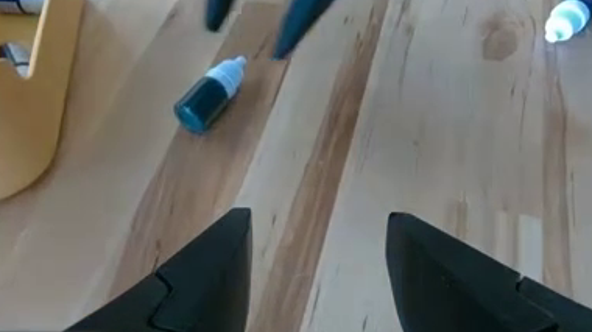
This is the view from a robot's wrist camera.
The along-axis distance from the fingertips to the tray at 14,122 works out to 0.109 m.
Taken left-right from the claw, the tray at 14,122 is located 0.125 m to the left.
